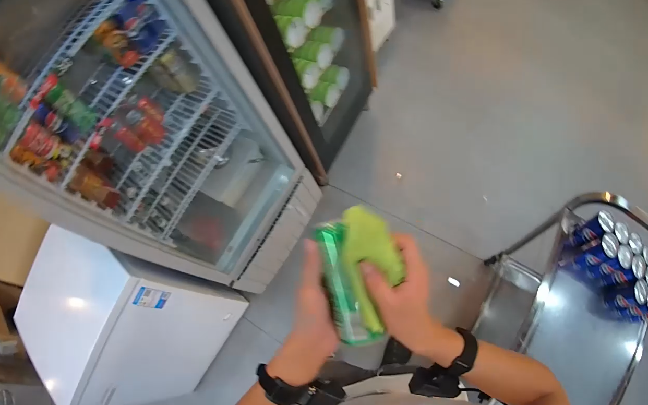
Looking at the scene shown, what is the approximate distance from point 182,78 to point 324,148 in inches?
27.93

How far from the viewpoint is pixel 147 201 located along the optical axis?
0.952m

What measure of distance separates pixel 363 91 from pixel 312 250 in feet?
4.270

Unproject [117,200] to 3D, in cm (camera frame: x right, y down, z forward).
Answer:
(-59.3, -0.6, 78.5)

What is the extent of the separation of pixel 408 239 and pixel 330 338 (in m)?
0.141

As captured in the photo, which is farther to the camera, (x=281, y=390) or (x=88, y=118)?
(x=88, y=118)

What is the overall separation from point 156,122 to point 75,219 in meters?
0.357

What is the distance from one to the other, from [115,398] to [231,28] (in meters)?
1.267

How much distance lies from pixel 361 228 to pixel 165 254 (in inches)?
31.92

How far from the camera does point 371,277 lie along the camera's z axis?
0.319 metres

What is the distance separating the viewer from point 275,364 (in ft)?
1.120

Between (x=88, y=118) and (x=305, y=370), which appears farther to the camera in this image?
(x=88, y=118)

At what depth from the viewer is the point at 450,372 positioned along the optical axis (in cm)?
33.3

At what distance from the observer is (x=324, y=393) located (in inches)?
13.19

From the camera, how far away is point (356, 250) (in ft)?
1.059

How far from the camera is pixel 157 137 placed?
822 millimetres

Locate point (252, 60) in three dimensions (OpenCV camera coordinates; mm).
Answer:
(-186, -374, 775)

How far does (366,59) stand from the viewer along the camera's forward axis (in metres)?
1.396

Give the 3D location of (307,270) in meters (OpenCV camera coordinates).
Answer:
(-0.018, 0.074, 0.346)

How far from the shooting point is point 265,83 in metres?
0.864
